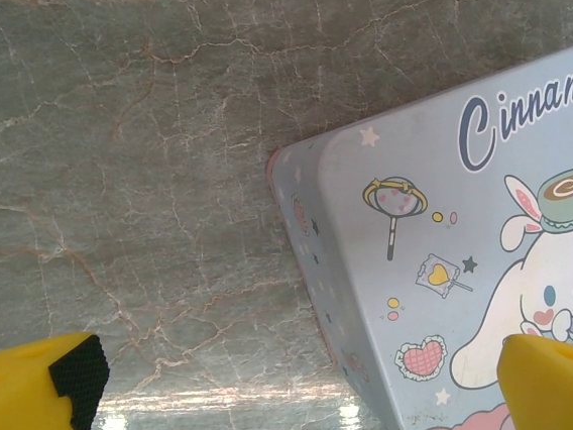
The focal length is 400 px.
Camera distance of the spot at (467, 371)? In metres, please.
0.137m
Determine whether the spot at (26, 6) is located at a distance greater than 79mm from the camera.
yep
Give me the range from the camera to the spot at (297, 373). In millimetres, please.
201mm
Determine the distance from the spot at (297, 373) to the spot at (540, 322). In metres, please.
0.113m
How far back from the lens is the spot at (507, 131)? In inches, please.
5.1in
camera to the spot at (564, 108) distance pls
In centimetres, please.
13.6cm
